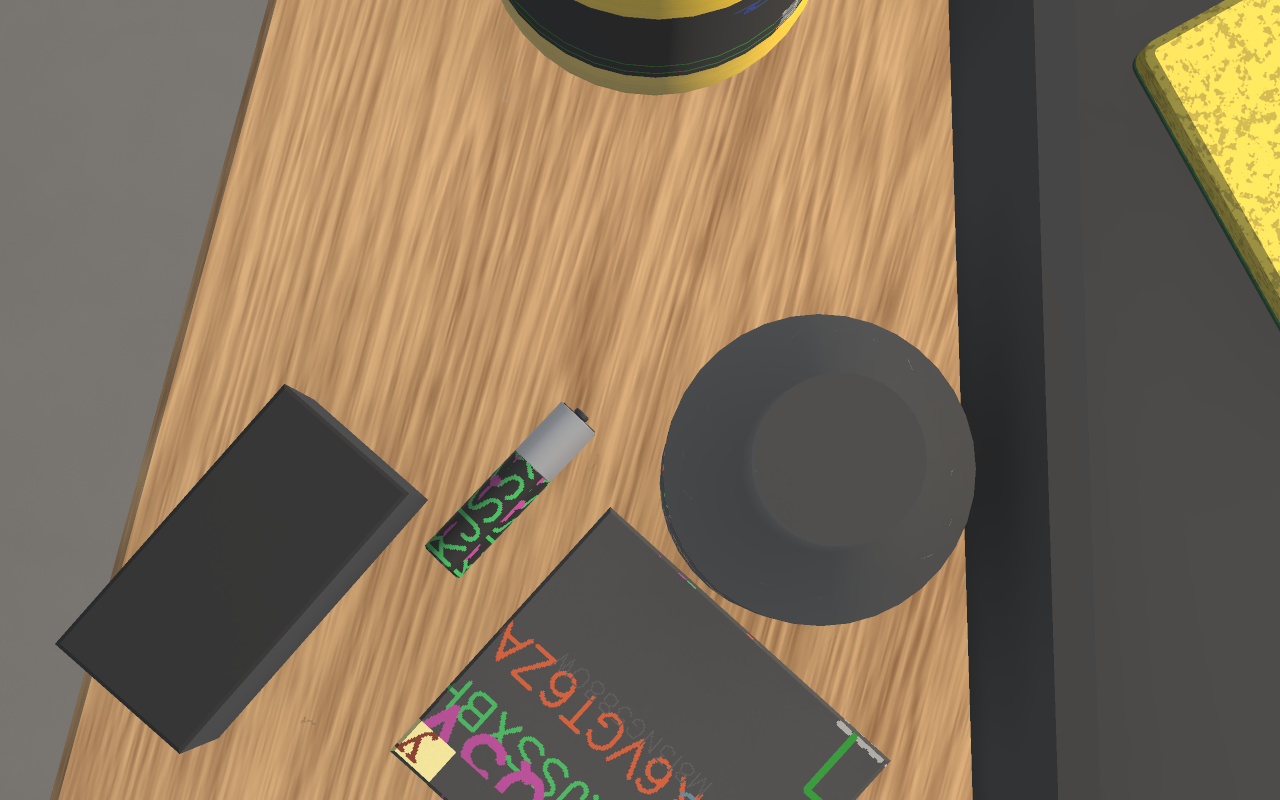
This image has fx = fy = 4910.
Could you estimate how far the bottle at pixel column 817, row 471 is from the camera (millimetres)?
850 millimeters.
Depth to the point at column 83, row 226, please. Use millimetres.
1916 millimeters.
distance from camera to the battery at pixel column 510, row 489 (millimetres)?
1070 millimeters.
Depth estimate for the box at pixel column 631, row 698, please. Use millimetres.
1054 millimeters.
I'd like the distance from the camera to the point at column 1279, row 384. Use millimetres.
1079 millimeters.
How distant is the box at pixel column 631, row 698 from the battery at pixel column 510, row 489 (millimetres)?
54 millimeters.
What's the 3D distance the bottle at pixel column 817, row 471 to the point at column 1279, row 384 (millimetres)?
254 millimeters.
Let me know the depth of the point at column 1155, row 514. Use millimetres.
1078 millimeters.
